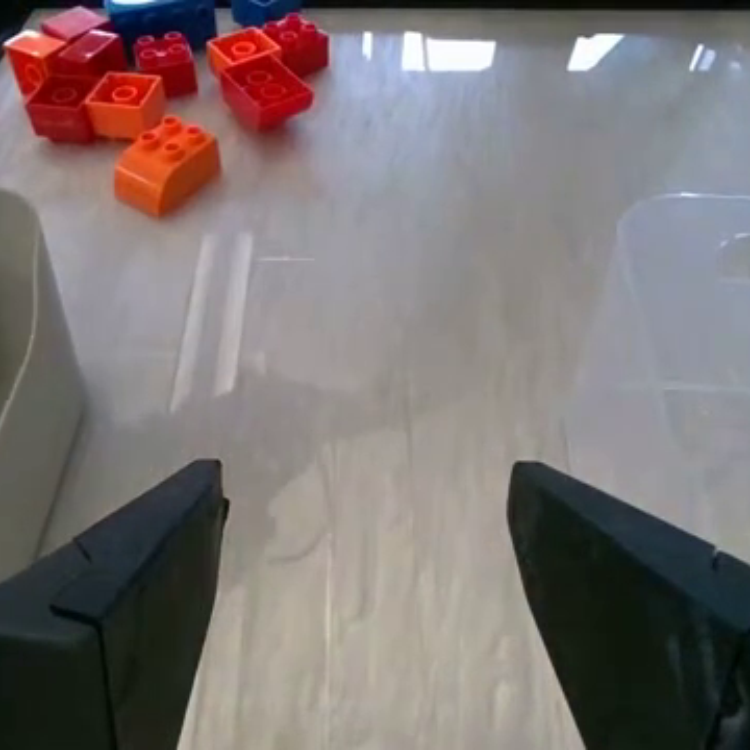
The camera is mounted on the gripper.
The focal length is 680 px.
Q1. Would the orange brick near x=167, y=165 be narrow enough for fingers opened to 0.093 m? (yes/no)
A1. yes

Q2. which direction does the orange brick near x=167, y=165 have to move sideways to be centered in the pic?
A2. right

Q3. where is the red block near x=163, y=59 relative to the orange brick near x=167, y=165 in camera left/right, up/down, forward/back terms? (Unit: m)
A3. left: 0.013 m, up: 0.080 m, forward: 0.060 m

